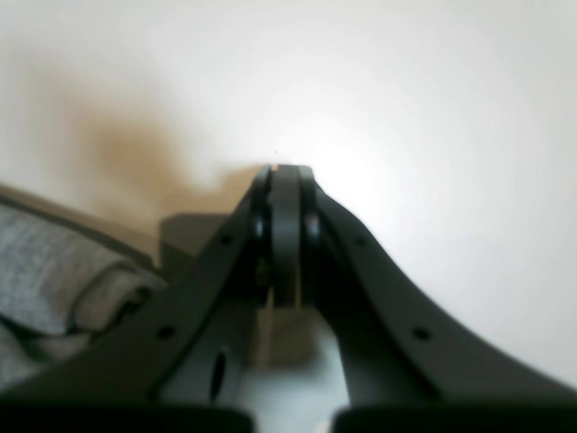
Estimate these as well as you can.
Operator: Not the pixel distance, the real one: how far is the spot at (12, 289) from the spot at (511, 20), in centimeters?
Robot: 17.6 cm
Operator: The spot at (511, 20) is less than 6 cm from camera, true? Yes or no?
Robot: No
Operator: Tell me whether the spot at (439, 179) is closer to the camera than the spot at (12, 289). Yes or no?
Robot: No
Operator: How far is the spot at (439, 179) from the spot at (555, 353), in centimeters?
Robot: 8.9 cm
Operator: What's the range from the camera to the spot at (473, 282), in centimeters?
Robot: 12.2 cm
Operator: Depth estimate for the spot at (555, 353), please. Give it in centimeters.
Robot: 13.0 cm
